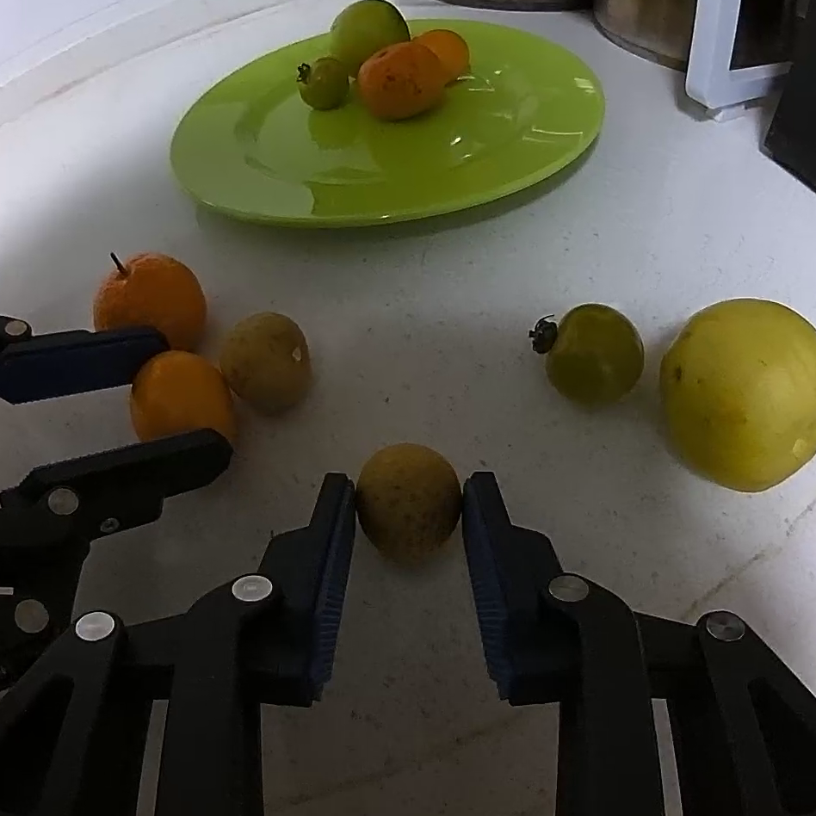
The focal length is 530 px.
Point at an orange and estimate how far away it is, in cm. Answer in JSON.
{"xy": [153, 291], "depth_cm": 15.7}
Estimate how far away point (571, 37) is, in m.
0.330
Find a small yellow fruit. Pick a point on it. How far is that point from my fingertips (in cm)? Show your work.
Where the fingertips would meet: pixel (412, 491), depth ~ 12.9 cm
Small yellow fruit: pixel (407, 485), depth ~ 11.7 cm
Forward = object depth - fingertip depth = 11.7 - 12.9 = -1.2 cm
Right of the fingertips ~ -0.1 cm
Down from the fingertips ~ -0.5 cm
Distance = sqrt(forward**2 + right**2 + down**2) = sqrt((-1.2)**2 + (-0.1)**2 + (-0.5)**2) = 1.3 cm
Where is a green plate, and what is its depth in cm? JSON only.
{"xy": [254, 155], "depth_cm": 24.4}
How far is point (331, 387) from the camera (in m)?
0.165
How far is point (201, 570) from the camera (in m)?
0.131
